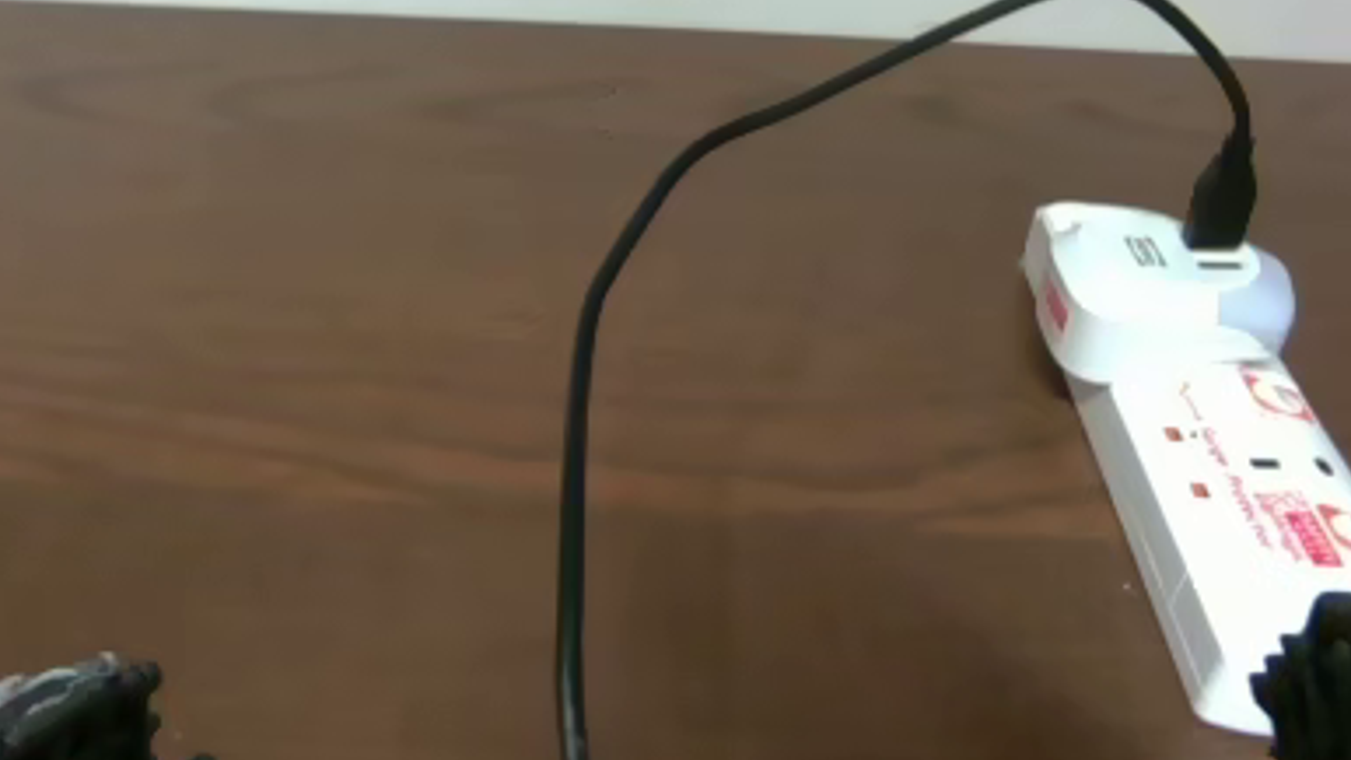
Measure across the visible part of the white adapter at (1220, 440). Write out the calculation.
Real span ≈ 6.2 cm
Edges: (1109, 491), (1307, 401)
Span in pixels = √((1307 − 1109)² + (491 − 401)²) = 217 px
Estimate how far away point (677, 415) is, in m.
0.353
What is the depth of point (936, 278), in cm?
41.7
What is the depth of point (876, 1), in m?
0.586
